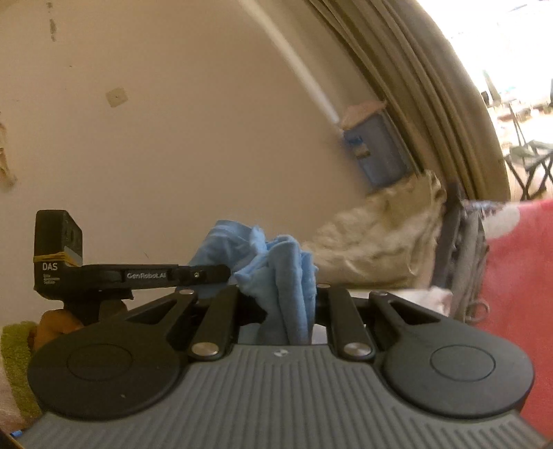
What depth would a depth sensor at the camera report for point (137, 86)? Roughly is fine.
Point (137, 86) is at a depth of 89 cm.
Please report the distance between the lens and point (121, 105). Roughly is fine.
In camera coordinates, point (121, 105) has a depth of 85 cm.
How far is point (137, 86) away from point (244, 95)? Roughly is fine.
From point (137, 86) to point (244, 95) it is 54 cm.
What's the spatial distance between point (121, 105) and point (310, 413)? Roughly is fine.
Point (121, 105) and point (310, 413) are 116 cm apart.
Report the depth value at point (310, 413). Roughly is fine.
The z-distance from the camera to point (310, 413) is 4 cm.
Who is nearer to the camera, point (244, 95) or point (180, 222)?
Of point (244, 95) and point (180, 222), the camera is closer to point (180, 222).
